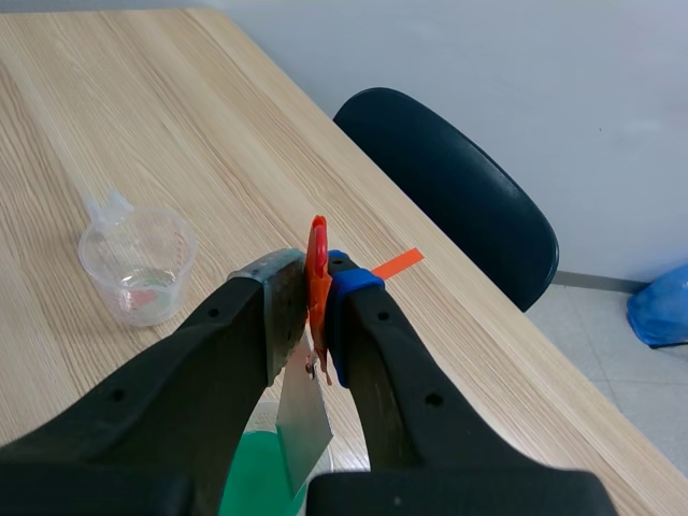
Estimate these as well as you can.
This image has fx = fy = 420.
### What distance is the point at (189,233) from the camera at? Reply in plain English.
From the lens, the point at (189,233) is about 0.393 m away.

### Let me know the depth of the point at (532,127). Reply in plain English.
The point at (532,127) has a depth from the camera of 1.079 m.

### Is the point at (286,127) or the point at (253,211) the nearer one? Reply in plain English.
Comparing how far the point at (286,127) and the point at (253,211) are from the camera, the nearer is the point at (253,211).

